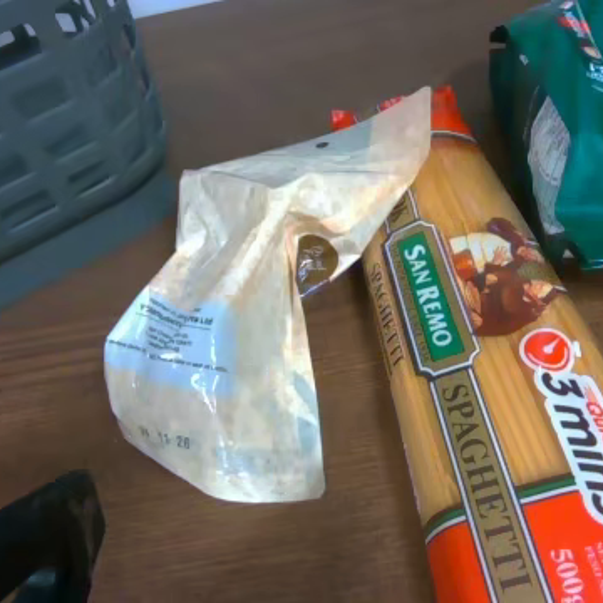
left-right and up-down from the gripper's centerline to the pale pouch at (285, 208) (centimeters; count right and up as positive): -3.7, +1.2
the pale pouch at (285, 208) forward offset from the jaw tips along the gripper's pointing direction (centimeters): 15.0
